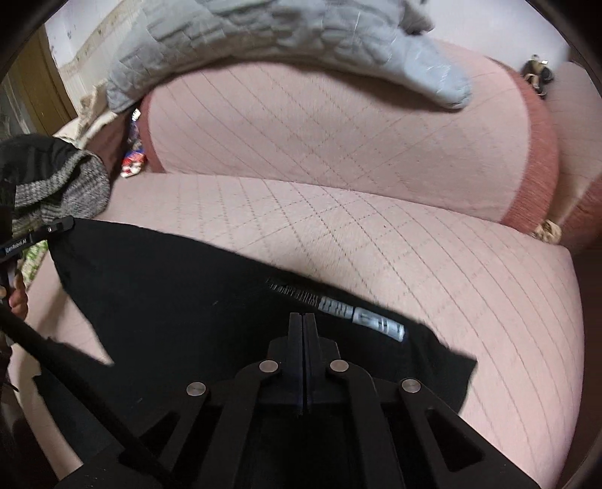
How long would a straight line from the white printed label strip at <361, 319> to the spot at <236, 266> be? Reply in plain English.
The straight-line distance between the white printed label strip at <361, 319> and the spot at <236, 266> is 119 millimetres.
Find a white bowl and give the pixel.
I don't see a white bowl.
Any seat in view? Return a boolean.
True
